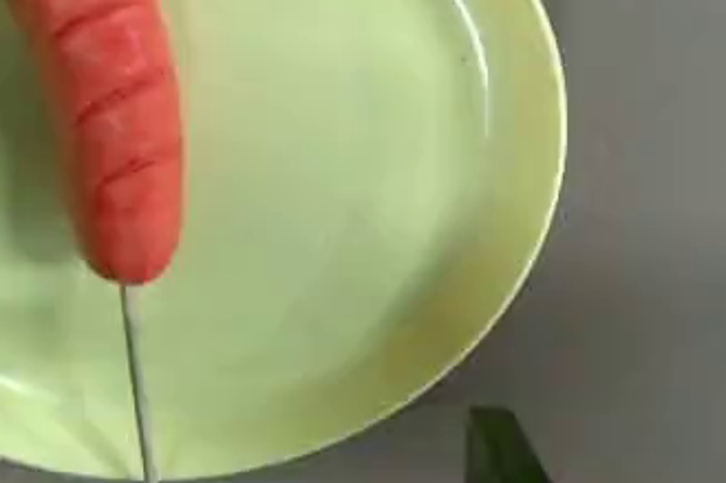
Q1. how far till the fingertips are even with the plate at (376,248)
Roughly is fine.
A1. 0.08 m

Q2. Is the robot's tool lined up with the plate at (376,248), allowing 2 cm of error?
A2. no

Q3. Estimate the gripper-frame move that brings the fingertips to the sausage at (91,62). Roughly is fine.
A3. left: 0.03 m, up: 0.07 m, forward: 0.02 m

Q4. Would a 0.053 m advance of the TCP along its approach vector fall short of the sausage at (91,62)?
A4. no

